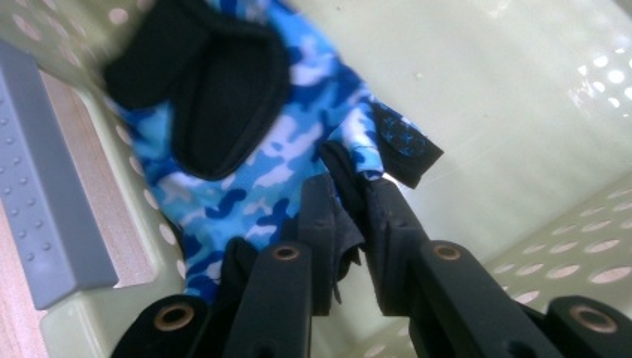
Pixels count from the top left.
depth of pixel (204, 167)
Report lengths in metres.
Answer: ~0.096 metres
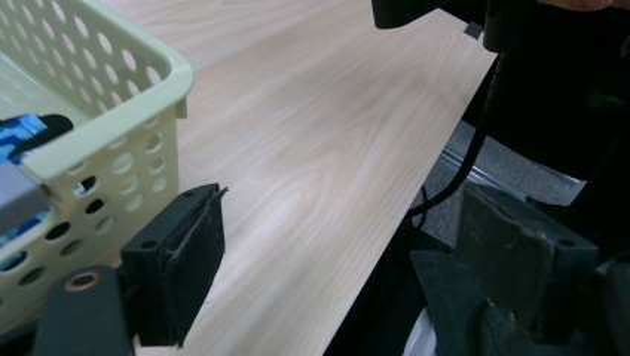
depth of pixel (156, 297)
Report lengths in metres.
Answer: ~0.064 metres
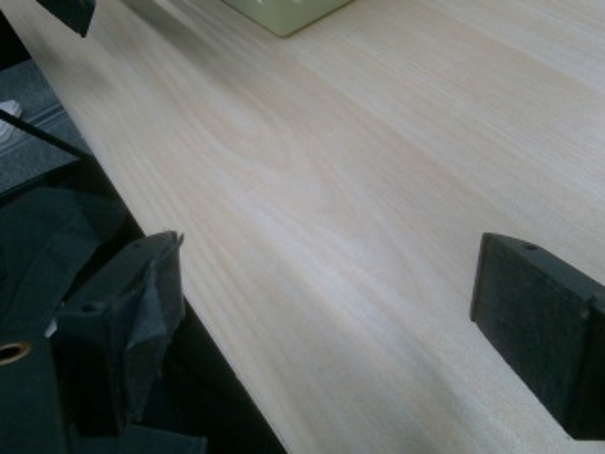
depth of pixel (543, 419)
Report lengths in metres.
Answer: ~0.115 metres
